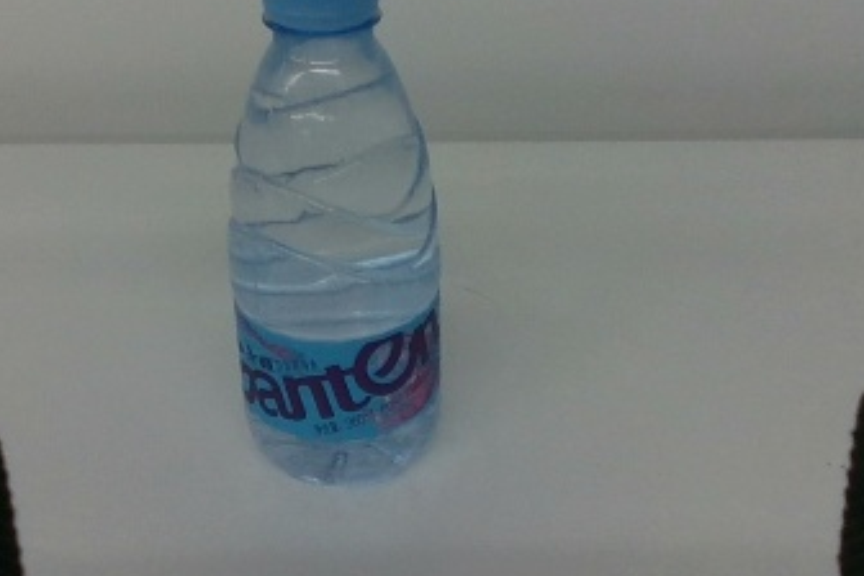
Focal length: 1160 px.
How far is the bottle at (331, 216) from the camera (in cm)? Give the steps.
Real size: about 5.8 cm
Endpoints: (232, 216), (435, 216)
Size in the image = 435 - 232 = 203 px
Distance from the camera = focal length * real size / size in the image = 1160 * 5.8 / 203 = 33.1 cm
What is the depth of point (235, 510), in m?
0.363
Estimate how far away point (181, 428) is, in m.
0.397
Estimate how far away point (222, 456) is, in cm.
38.4
